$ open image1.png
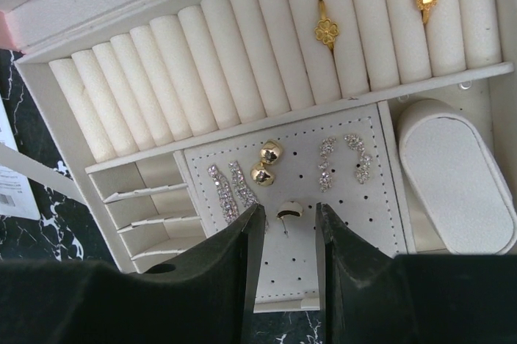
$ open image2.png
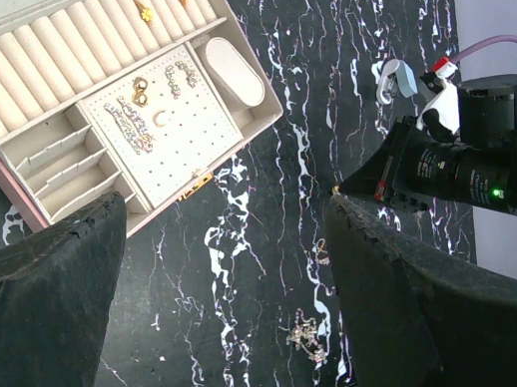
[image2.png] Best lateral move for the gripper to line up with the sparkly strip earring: left.
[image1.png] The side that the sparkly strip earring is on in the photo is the right.
